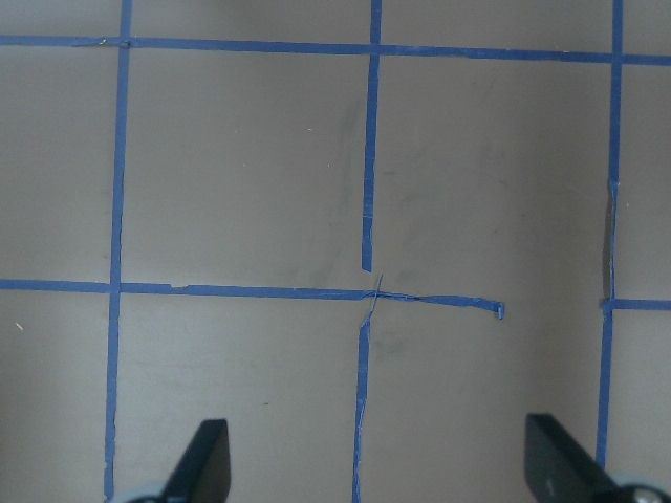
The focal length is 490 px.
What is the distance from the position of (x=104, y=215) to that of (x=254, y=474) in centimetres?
29.1

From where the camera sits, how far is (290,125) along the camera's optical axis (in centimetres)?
46.9

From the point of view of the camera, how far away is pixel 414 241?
0.471 meters

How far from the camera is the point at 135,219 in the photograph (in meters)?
0.471

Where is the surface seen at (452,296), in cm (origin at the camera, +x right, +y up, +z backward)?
(11.2, -4.1, -47.2)

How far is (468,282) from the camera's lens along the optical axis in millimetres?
472

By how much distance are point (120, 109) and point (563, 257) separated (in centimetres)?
45.2

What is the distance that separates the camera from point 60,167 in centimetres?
47.0

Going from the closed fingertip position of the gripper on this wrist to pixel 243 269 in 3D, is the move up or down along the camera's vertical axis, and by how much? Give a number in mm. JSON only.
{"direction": "up", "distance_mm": 42}

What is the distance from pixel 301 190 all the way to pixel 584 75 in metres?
0.295

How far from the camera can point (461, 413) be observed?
47.4cm

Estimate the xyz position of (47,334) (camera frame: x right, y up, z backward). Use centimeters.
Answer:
(-28.2, -8.0, -47.3)

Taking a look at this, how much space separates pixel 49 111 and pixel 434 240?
0.392 meters

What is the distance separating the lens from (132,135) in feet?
1.540

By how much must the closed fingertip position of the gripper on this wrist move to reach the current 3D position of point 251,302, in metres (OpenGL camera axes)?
(-0.095, 0.010, -0.312)

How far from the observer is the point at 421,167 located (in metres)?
0.470

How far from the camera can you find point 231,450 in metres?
0.475

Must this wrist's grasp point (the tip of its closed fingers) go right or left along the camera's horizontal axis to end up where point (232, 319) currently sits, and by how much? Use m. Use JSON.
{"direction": "left", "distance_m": 0.114}

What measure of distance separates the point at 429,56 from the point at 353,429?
369 mm

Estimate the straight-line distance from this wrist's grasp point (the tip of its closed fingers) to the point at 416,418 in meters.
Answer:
0.337

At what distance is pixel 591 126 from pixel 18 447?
2.105 feet

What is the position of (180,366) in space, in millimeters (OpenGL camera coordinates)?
(-152, -110, -474)
